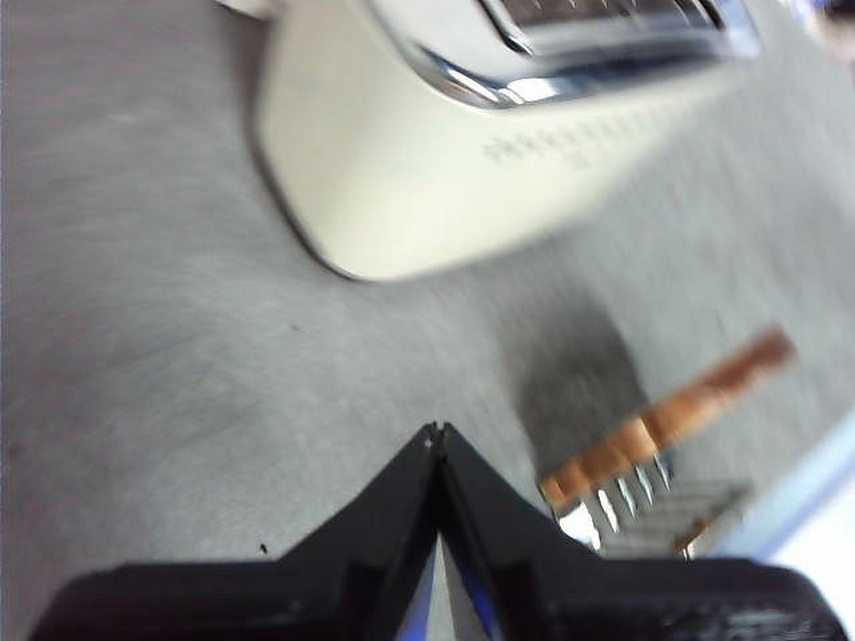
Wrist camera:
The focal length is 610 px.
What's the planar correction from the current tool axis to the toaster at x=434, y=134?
Left by 2 millimeters / up by 56 millimeters.
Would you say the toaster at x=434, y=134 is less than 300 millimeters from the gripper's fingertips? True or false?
True.
